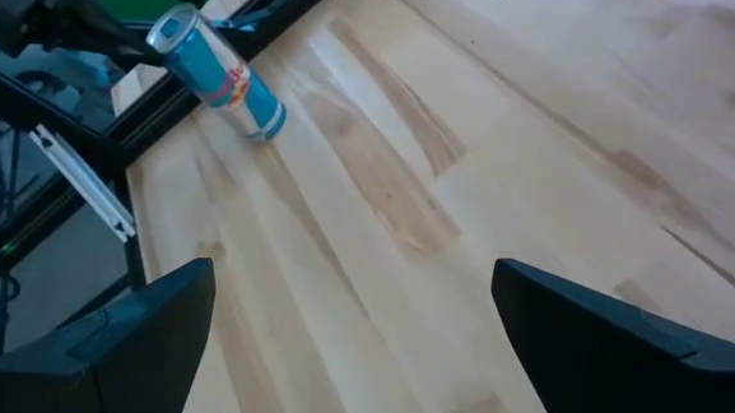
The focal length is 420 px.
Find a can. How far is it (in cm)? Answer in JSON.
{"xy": [204, 61], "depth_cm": 33.0}
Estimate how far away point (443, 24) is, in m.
0.375
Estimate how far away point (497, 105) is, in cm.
31.7
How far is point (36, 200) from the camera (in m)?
0.567
